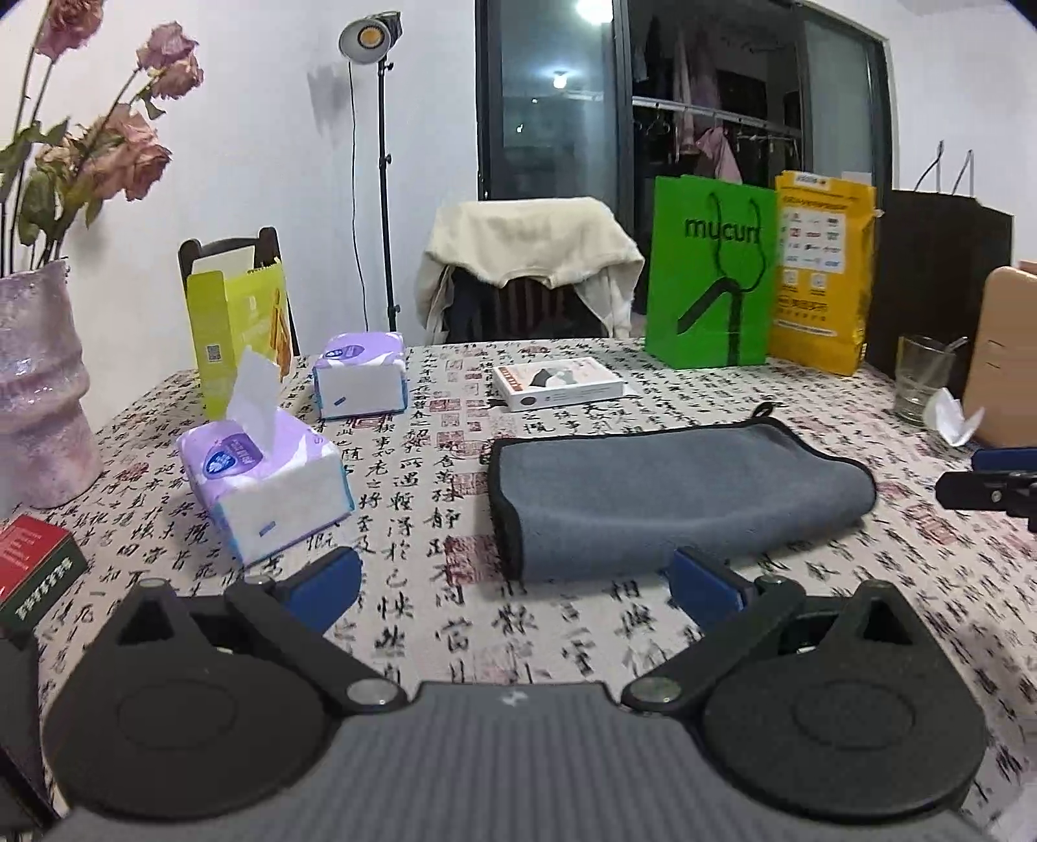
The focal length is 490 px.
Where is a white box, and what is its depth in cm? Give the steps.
Pixel: (552, 381)
Endpoints: (498, 389), (617, 376)
Size in pixels = sqrt((617 - 498)^2 + (389 - 376)^2) = 120 px
Physical size ≈ 13.9 cm
Distance = focal length * physical size / size in pixels = 490 * 13.9 / 120 = 56.8 cm
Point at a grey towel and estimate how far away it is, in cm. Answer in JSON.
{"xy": [628, 527], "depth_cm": 28.6}
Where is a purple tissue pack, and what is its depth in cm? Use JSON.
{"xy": [271, 501], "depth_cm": 29.0}
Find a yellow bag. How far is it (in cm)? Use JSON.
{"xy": [826, 217], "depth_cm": 56.0}
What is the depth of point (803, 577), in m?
0.271
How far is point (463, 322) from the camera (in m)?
1.432
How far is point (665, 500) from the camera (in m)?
0.340
